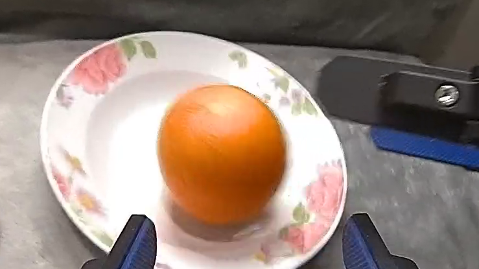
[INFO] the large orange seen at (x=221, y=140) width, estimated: 5.5 centimetres
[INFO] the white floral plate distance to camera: 23.2 centimetres
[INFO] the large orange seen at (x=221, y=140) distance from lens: 15.9 centimetres
